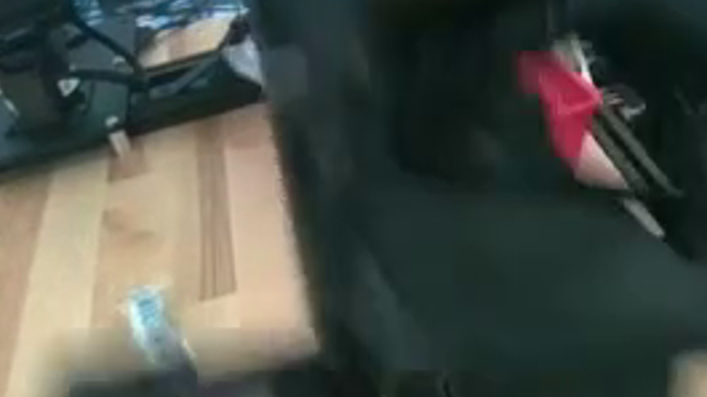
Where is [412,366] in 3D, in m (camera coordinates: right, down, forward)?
(0.010, 0.028, 0.144)

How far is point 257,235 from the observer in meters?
0.538

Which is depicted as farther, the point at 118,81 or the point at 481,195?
the point at 118,81

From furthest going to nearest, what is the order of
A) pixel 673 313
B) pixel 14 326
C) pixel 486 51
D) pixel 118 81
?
pixel 118 81
pixel 14 326
pixel 486 51
pixel 673 313

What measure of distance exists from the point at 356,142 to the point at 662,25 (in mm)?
74

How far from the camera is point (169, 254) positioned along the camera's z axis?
1.775ft

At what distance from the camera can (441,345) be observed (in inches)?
5.50

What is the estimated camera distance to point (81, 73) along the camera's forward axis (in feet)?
2.168

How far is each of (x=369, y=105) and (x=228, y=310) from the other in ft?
1.078

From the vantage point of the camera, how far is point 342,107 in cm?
17.6

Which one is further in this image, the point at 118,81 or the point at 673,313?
the point at 118,81

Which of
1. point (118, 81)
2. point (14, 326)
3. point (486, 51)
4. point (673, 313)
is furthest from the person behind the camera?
point (118, 81)

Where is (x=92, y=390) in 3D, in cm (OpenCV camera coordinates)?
(-5.8, 4.3, 19.0)

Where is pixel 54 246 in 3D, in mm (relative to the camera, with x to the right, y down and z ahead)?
(-198, 32, 575)

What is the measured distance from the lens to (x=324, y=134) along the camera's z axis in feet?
0.586

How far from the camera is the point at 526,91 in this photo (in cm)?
18.2

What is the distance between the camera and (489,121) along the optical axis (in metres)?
0.179

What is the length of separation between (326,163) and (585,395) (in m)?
0.071

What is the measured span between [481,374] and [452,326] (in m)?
0.012

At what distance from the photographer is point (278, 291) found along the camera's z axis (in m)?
0.489

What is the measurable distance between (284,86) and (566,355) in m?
0.086

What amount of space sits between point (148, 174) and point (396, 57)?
0.483m

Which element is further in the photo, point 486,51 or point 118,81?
point 118,81
